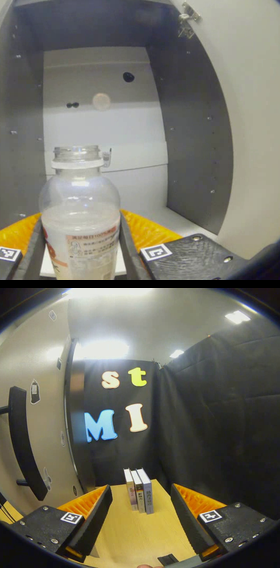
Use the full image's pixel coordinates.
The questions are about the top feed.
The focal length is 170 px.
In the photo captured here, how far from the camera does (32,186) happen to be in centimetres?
29.8

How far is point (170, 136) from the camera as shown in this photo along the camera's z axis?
0.514 meters

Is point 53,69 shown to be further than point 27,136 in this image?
Yes

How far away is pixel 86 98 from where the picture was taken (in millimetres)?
479

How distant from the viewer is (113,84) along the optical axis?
51.0cm

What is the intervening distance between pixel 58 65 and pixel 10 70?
0.297 meters

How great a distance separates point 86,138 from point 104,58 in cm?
31.9

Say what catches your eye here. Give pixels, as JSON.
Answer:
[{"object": "clear capless bottle", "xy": [80, 227]}, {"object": "cabinet door", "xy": [260, 106]}]

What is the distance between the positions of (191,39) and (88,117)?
0.376m

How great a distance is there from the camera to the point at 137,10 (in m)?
0.298

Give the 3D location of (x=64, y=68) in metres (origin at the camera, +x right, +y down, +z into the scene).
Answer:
(-0.231, -0.268, 0.462)

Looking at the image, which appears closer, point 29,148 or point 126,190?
point 29,148

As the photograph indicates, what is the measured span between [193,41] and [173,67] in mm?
131

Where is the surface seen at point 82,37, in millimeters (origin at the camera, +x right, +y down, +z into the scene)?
(-148, -356, 403)

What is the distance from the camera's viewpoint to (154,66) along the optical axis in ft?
1.732

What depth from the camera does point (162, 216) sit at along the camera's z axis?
469 millimetres

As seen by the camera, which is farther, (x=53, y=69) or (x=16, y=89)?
(x=53, y=69)

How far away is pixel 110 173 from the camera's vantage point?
48.6cm
